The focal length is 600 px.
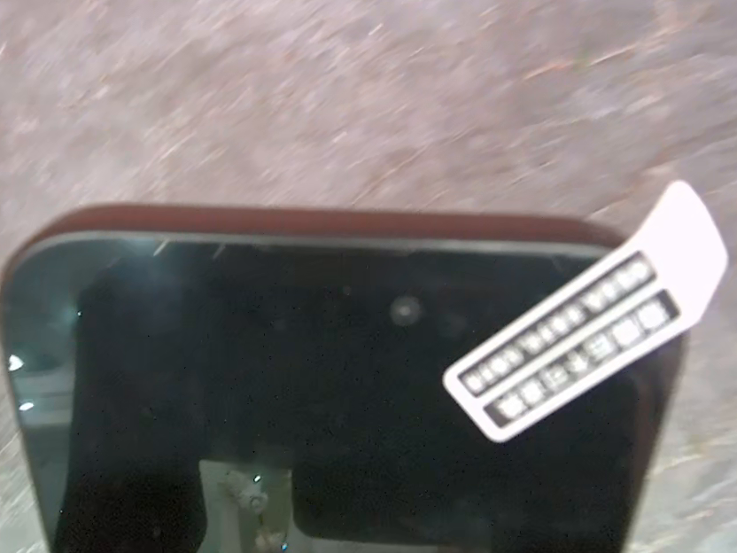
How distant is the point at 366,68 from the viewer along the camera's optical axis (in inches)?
12.37

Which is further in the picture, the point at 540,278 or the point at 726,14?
the point at 726,14

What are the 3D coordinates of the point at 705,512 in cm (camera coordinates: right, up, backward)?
(13.6, -9.1, -25.7)

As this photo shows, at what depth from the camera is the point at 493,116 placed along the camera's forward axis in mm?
308

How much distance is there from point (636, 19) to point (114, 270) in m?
0.337

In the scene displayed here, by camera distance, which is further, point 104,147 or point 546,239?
point 104,147

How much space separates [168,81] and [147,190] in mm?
59

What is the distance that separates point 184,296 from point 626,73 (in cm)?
31.2

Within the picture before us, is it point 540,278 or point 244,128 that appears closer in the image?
point 540,278

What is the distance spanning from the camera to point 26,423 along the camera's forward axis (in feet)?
0.206

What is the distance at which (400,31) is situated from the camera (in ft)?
1.055

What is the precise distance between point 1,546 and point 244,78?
0.235 m

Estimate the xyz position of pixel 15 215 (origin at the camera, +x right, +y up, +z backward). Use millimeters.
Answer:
(-177, 28, -284)

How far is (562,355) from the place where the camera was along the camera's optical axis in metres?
0.061

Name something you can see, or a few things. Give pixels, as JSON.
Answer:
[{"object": "sticker-tagged phone", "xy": [329, 345]}]

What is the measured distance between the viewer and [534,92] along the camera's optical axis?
0.313 m

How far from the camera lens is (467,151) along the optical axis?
302 mm

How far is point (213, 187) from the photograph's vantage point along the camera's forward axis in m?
0.292
